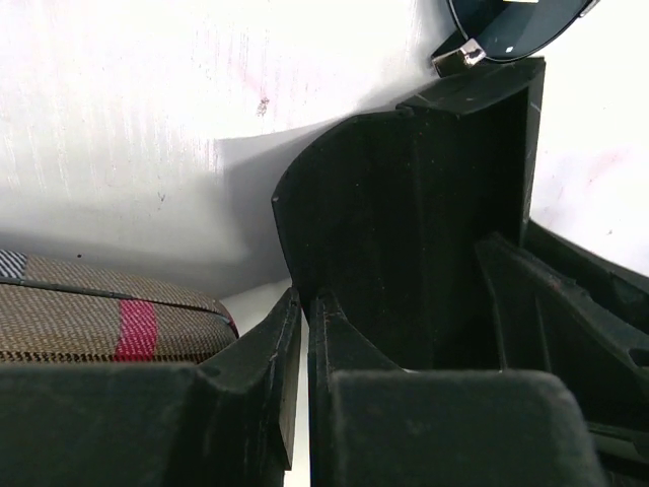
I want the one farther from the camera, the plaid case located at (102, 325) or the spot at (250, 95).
the spot at (250, 95)
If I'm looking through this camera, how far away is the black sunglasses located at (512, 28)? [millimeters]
135 millimeters
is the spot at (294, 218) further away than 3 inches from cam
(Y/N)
Y
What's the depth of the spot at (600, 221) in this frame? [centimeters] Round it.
28 centimeters
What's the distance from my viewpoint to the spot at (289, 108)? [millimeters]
128 millimeters
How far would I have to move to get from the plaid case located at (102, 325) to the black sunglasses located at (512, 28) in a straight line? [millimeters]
157 millimeters
